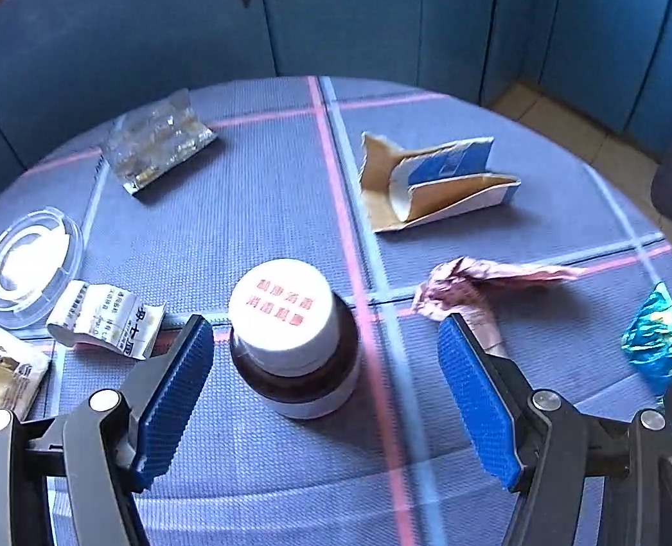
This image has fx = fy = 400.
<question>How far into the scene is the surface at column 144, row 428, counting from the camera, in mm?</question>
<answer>71 mm.</answer>
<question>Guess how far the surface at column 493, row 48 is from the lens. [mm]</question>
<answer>Close to 968 mm.</answer>
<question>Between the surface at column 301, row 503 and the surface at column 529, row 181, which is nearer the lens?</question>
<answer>the surface at column 301, row 503</answer>
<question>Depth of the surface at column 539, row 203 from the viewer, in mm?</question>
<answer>The surface at column 539, row 203 sits about 209 mm away.</answer>
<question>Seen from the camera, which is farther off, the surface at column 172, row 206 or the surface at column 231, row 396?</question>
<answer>The more distant is the surface at column 172, row 206.</answer>
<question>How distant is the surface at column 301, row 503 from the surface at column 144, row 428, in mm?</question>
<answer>Looks like 94 mm.</answer>
